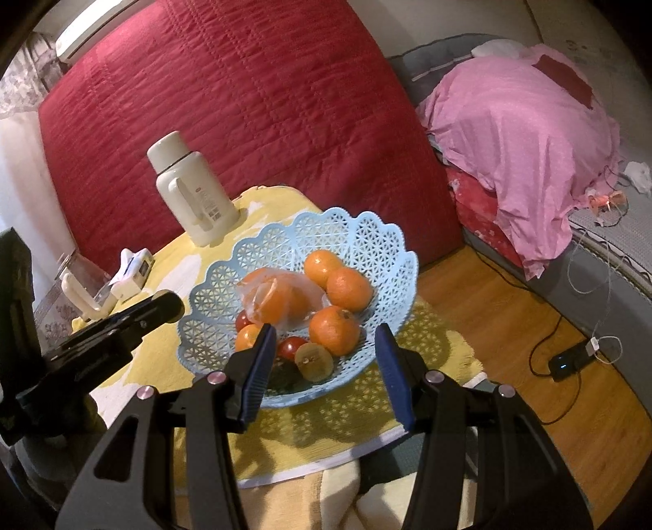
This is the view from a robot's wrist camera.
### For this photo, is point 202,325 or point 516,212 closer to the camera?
Point 202,325 is closer to the camera.

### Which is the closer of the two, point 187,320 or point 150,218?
Point 187,320 sits closer.

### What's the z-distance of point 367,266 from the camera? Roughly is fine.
Point 367,266 sits about 239 millimeters away.

